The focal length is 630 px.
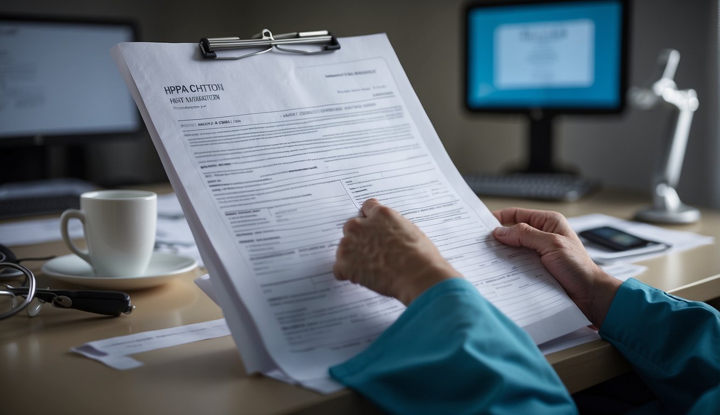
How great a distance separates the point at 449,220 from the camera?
0.66 metres

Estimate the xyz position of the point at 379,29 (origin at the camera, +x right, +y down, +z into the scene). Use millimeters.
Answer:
(58, -541, 1930)

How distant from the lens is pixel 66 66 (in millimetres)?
1510

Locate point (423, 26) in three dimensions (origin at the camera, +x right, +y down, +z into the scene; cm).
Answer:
(20, -56, 196)

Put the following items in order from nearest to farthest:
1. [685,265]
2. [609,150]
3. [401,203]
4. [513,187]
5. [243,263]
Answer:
[243,263]
[401,203]
[685,265]
[513,187]
[609,150]

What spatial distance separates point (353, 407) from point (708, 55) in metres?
1.41

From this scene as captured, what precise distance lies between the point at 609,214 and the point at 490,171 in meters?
0.83

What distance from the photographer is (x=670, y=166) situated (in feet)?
3.94

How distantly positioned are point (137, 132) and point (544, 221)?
1202 mm

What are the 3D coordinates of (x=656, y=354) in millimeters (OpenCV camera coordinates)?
(276, 137, 590)

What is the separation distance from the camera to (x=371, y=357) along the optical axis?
50 centimetres

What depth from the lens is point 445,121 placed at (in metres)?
2.04

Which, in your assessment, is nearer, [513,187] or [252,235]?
[252,235]

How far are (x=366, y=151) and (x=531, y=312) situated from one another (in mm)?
234

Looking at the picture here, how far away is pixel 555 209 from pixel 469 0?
95cm

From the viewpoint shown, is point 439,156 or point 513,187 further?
point 513,187

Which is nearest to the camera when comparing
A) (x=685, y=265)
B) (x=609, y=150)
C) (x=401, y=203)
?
(x=401, y=203)

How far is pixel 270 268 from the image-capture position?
21.6 inches

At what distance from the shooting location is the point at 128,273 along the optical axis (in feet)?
2.50

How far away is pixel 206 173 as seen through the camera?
573 millimetres

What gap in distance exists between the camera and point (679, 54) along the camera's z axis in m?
1.55

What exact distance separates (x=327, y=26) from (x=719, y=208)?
1176 mm

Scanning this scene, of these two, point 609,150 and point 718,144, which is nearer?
point 718,144
